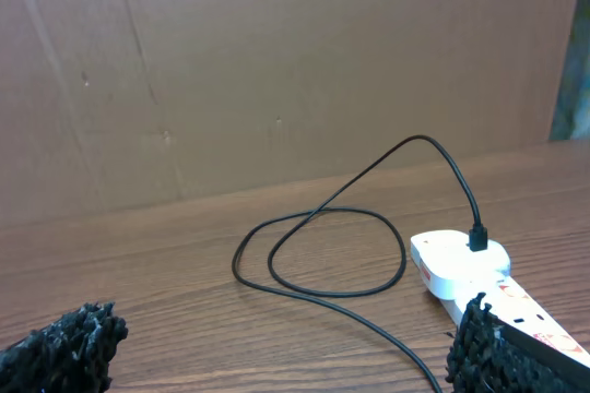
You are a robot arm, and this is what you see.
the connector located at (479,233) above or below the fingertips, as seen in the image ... above
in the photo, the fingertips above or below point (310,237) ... below
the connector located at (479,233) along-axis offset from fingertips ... 18.4 centimetres
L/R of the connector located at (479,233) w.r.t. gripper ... right
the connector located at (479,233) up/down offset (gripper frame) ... down by 8.0 centimetres
